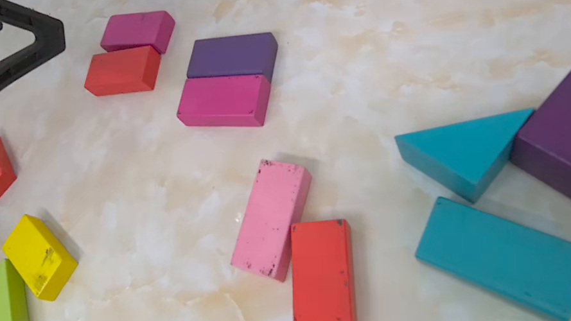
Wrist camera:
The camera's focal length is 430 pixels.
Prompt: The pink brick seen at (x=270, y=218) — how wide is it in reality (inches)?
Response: 1.1

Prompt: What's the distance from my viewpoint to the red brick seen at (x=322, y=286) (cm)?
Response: 21.5

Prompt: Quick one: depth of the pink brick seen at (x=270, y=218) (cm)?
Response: 24.1

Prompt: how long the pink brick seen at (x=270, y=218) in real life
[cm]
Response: 6.0

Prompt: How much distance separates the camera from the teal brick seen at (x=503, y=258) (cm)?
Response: 18.5

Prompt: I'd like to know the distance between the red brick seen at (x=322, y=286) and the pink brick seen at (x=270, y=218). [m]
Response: 0.046

